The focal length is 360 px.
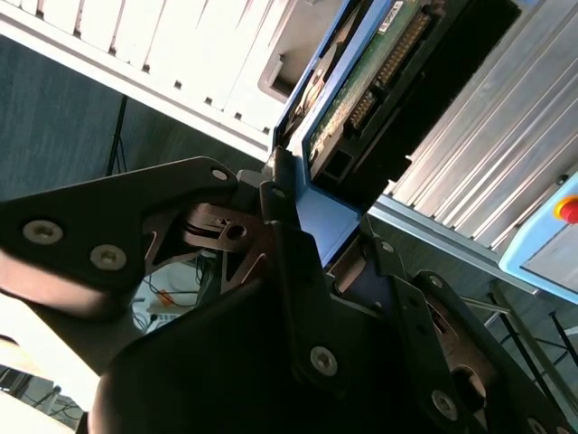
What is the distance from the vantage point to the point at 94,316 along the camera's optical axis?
6.8cm

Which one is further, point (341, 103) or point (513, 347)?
point (513, 347)

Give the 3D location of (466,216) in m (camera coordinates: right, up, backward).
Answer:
(0.265, -0.002, -0.528)

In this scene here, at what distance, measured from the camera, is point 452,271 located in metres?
1.62

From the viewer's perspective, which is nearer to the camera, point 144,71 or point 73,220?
point 73,220

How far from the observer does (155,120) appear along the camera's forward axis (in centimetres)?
124.2

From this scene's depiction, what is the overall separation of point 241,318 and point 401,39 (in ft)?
0.30

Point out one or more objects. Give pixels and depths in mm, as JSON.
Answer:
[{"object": "shaded disk", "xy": [361, 95], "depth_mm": 115}]

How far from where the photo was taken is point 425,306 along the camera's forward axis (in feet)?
0.32

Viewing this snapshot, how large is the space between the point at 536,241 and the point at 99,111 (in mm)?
1301

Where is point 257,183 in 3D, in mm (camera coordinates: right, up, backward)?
(-10, 11, -121)

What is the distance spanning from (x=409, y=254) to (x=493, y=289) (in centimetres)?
47.9

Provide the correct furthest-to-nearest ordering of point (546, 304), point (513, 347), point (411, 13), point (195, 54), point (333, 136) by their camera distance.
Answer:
point (546, 304), point (513, 347), point (195, 54), point (333, 136), point (411, 13)

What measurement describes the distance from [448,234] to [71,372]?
556 mm

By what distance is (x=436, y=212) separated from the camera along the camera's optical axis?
52.4 centimetres

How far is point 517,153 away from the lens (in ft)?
1.57

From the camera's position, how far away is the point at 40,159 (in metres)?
1.32

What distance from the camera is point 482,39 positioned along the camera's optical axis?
97 mm
